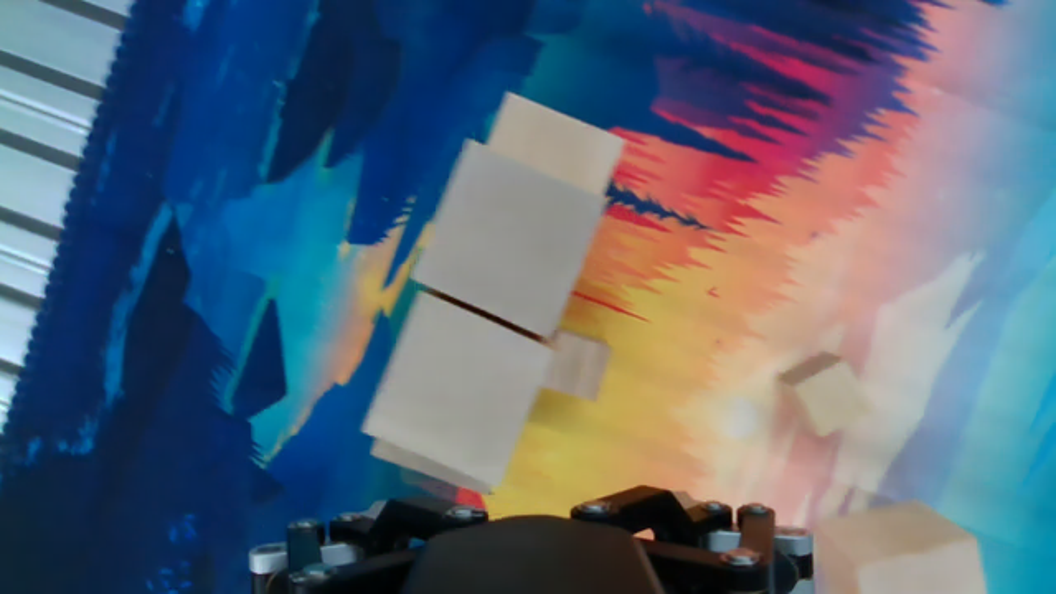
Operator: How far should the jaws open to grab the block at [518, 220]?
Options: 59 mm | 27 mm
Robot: 59 mm
